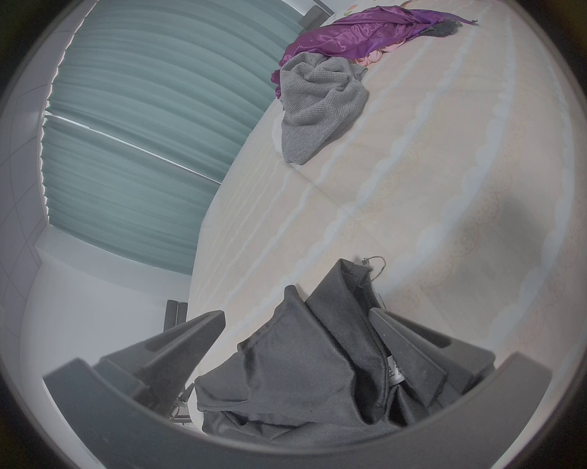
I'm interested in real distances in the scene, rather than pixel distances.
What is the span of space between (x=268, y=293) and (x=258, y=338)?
0.210ft

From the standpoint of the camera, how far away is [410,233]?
0.343 ft

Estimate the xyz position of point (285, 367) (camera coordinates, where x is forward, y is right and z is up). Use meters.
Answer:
(0.147, -0.009, -0.150)

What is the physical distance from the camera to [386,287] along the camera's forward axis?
106 millimetres

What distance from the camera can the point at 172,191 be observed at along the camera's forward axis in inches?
54.76

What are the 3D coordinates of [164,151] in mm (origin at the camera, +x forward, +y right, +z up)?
(1099, -1183, 763)

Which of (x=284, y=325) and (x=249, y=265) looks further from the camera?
(x=249, y=265)

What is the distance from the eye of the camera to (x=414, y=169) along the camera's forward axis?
112 millimetres

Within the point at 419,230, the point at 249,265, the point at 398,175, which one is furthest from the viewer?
the point at 249,265

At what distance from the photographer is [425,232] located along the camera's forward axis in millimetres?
96

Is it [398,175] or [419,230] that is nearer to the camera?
[419,230]

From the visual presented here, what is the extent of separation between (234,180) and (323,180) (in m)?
0.623

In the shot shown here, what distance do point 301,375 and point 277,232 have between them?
0.625 feet

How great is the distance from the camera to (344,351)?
10.9 cm

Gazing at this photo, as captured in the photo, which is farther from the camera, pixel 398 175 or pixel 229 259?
pixel 229 259

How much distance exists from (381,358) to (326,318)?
58 millimetres

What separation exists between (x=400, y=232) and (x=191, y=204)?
1.918 metres

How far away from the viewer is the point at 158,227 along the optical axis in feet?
5.341

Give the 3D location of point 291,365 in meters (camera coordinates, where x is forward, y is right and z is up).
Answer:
(0.142, -0.002, -0.143)

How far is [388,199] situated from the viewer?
12.6cm

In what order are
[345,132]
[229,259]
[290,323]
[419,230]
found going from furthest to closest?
1. [229,259]
2. [345,132]
3. [290,323]
4. [419,230]

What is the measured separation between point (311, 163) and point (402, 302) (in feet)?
0.712

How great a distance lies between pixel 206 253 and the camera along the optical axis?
67.9 centimetres
